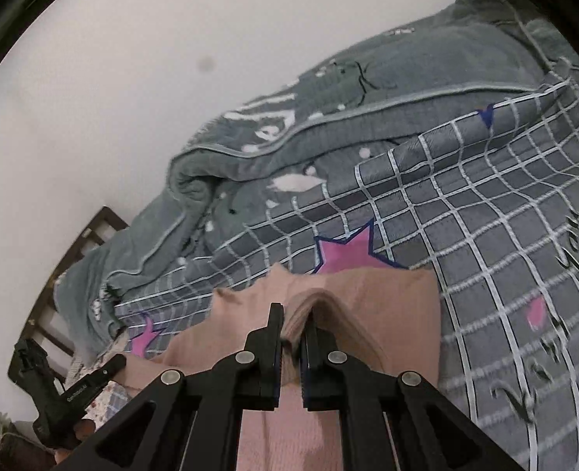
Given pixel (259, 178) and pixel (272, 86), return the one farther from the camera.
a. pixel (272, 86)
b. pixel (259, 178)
a
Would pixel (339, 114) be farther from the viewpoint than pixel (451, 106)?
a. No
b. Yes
b
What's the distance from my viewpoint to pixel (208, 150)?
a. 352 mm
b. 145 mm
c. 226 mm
a
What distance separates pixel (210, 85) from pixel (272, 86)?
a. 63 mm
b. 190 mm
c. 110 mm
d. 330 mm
b
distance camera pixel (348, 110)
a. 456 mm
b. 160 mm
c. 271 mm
c
